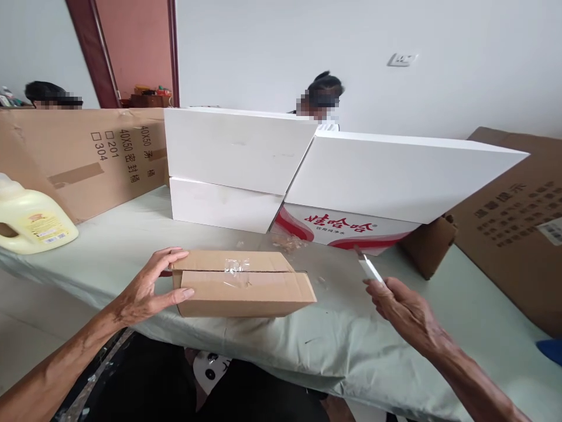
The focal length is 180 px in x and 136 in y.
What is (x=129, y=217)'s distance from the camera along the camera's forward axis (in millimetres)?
534

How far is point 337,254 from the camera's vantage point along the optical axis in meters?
0.69

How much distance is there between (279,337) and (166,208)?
0.61m

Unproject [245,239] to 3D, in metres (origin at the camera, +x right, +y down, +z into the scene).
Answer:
(-0.118, 0.125, 0.617)

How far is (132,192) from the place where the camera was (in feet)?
2.04

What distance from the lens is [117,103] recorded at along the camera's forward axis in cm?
151.6

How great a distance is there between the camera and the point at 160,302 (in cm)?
20.4

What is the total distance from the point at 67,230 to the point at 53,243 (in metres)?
0.06

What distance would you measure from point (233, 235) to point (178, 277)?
36.7cm

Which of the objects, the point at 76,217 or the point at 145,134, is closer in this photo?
the point at 76,217

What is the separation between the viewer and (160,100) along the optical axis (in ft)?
12.43

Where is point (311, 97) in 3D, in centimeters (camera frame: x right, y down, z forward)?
(14.7, -84.2, 118.7)

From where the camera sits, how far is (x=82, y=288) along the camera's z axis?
1.059 ft

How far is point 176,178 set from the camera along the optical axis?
1.577 ft

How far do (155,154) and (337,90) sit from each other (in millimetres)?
1078

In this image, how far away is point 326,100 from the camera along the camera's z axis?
1.20 metres

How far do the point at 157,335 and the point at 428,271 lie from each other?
29.12 inches

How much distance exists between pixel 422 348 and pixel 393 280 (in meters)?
0.11

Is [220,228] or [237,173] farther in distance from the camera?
[220,228]

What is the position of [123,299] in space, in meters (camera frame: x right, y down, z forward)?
(-0.214, 0.167, 0.198)

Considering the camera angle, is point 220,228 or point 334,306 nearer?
point 334,306
